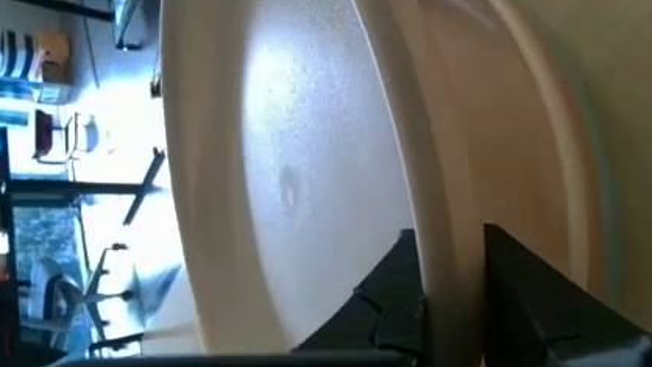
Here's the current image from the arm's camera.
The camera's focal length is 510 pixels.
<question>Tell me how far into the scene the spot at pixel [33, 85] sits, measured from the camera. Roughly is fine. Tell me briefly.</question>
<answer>About 4663 millimetres.</answer>
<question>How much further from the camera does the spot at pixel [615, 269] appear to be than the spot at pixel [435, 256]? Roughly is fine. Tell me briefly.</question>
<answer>Around 44 millimetres deeper.</answer>
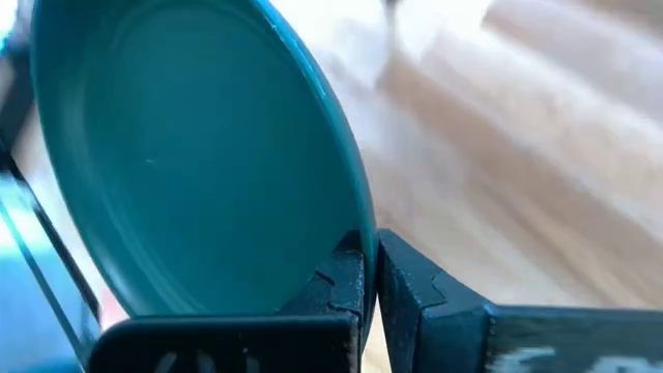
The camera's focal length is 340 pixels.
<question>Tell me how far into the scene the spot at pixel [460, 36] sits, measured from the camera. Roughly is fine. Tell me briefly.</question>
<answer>About 281 millimetres.</answer>
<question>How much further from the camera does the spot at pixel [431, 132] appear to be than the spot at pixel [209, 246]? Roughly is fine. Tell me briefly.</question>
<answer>Around 131 millimetres deeper.</answer>
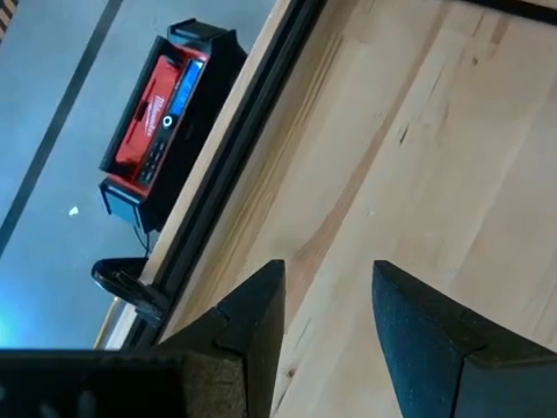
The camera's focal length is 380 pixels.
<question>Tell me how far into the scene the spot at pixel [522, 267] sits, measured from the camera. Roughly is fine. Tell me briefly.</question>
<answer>About 240 millimetres.</answer>
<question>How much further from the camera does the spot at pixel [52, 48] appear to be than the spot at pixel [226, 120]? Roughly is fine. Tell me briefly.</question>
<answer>Around 1393 millimetres deeper.</answer>
